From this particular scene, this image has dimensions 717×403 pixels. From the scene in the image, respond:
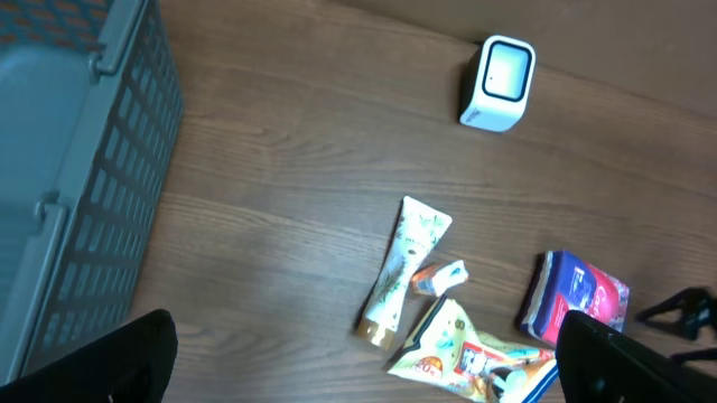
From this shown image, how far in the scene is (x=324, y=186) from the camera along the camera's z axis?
0.54 m

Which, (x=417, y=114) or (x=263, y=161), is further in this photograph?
(x=417, y=114)

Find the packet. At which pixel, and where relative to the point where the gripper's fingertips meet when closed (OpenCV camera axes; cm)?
[577,296], offset (29.9, 9.5, 40.1)

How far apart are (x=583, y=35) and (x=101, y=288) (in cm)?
74.8

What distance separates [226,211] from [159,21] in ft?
0.81

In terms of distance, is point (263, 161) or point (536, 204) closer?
point (263, 161)

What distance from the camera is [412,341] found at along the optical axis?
486 mm

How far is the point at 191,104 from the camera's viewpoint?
1.702 feet

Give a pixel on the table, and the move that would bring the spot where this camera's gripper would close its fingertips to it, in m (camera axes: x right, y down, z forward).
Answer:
(359, 364), offset (-0.001, 0.186, 0.397)

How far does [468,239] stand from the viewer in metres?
0.57

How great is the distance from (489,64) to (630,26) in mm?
241

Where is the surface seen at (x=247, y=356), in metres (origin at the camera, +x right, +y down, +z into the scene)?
(-0.146, 0.199, 0.466)

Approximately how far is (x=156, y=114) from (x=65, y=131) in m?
0.19

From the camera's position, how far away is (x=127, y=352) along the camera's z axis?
0.243 feet

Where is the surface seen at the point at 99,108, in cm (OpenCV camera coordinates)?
(-17.8, -6.4, 24.5)

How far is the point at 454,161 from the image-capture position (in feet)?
1.93

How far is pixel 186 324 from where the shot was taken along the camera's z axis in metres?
0.46

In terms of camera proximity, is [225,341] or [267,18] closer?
[225,341]

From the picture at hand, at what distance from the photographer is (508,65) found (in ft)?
1.81
